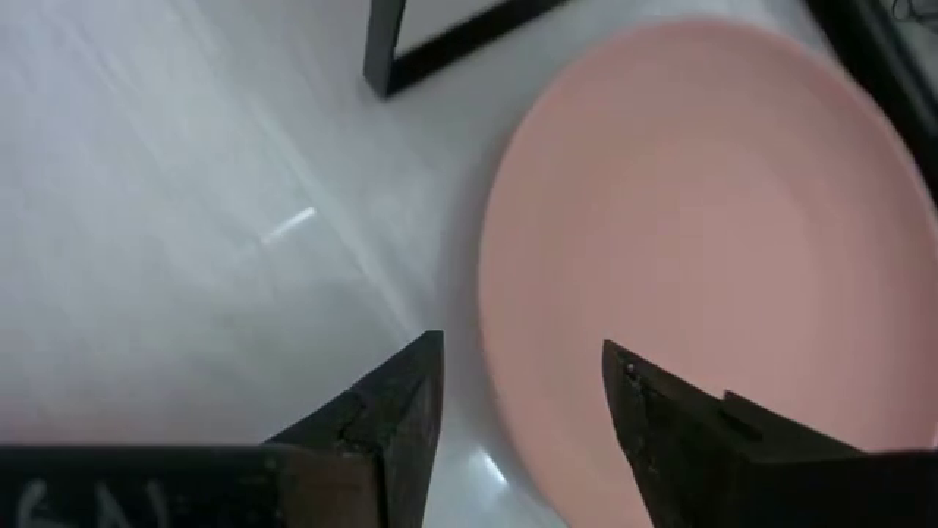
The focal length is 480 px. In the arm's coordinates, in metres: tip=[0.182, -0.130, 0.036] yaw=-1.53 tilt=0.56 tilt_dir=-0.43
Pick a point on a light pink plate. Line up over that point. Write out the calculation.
Light pink plate: pixel (711, 217)
Going straight down, the gripper lands at: (451, 340)
Offset right in the picture ≈ 0.118 m
Offset up in the picture ≈ 0.052 m
Picture right, in the arm's axes = (cos(yaw), sin(yaw)) = (cos(-1.53), sin(-1.53)) = (0.041, -0.999)
Picture up, in the arm's axes = (-sin(yaw), cos(yaw)) = (0.999, 0.041)
Move = offset right × picture right + offset up × picture up = 0.118 × (0.041, -0.999) + 0.052 × (0.999, 0.041) = (0.057, -0.116) m
Target = tip + move = (0.182, -0.130) + (0.057, -0.116) = (0.239, -0.246) m
Distance to move = √(0.057² + (-0.116)²) = 0.129 m
Already lined up (within 0.02 m)? 0.129 ≥ 0.02, so no
